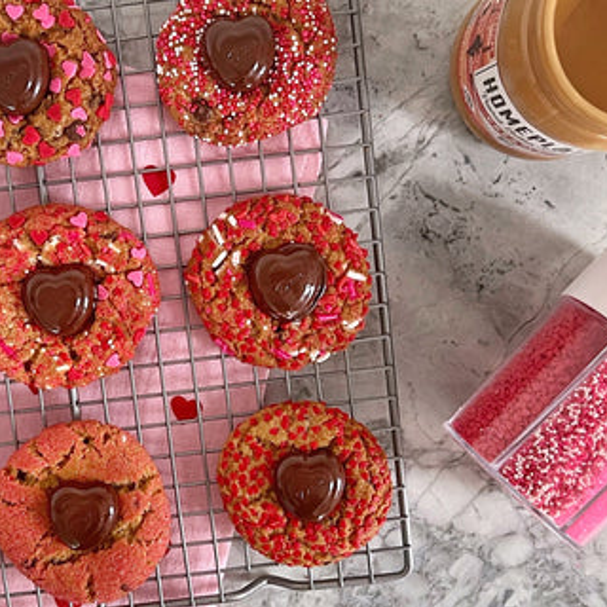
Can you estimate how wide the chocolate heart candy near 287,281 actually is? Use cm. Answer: 2.7 centimetres.
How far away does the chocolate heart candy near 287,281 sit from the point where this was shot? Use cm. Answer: 49.1 centimetres.
